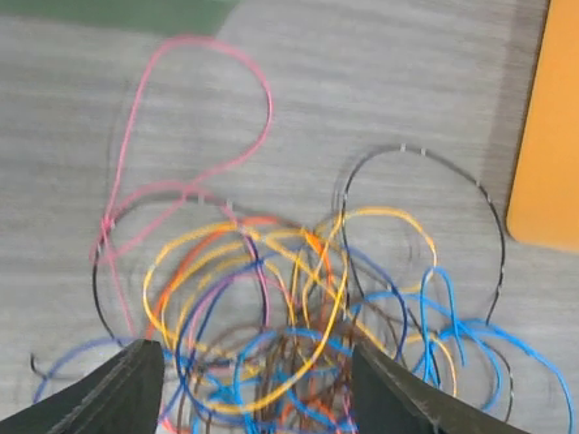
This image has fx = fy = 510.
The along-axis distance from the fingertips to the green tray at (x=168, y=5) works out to 140 millimetres.
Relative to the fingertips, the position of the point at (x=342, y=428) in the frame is lower.
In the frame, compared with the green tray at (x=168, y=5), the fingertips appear lower.
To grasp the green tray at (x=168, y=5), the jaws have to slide left.
